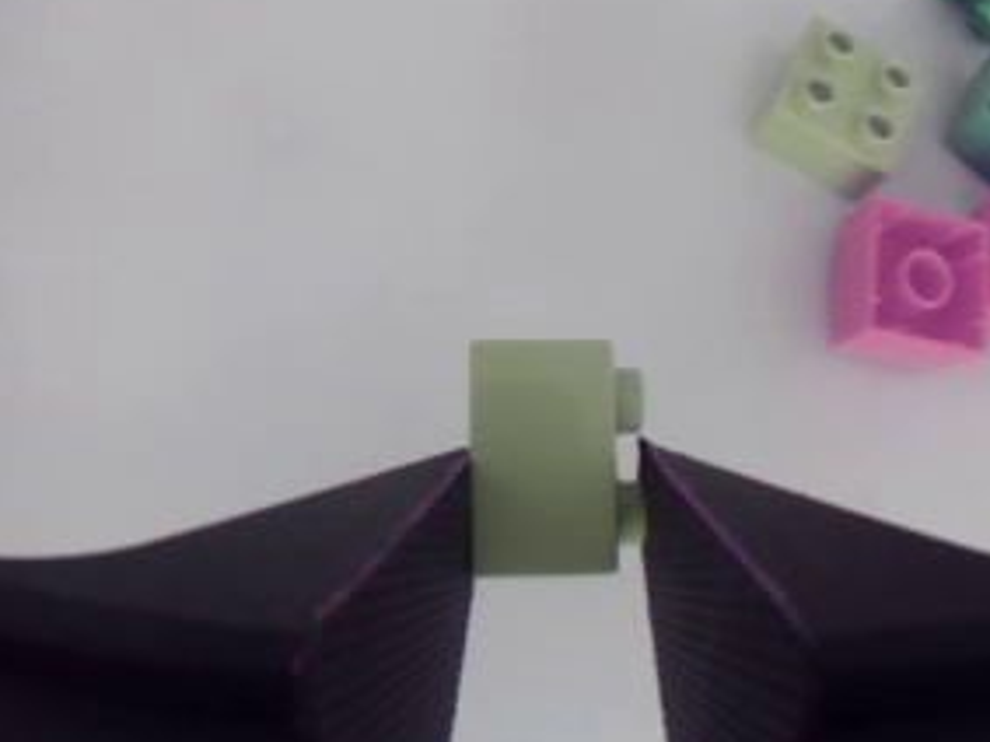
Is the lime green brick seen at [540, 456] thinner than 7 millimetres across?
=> Nope
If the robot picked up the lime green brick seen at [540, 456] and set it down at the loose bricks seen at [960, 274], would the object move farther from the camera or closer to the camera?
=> Farther
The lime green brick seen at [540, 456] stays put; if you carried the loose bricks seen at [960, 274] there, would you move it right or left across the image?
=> Left
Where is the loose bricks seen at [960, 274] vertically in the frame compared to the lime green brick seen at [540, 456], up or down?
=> Up
